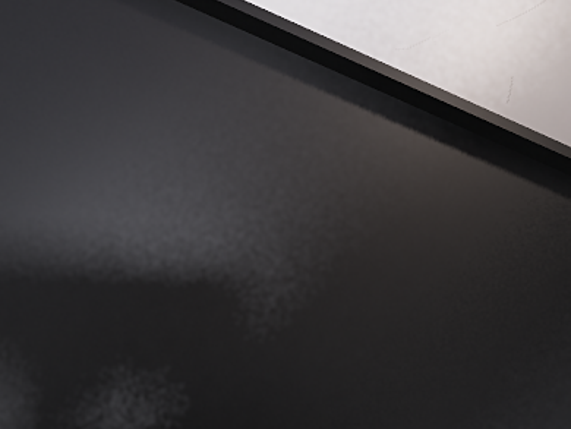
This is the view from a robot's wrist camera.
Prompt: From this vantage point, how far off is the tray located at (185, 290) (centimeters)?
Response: 13.0

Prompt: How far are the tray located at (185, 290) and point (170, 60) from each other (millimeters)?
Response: 57

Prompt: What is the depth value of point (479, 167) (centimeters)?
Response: 15.6

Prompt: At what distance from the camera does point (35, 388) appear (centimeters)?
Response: 11.8

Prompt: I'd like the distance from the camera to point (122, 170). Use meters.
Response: 0.133

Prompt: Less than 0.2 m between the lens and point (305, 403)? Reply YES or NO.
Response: YES

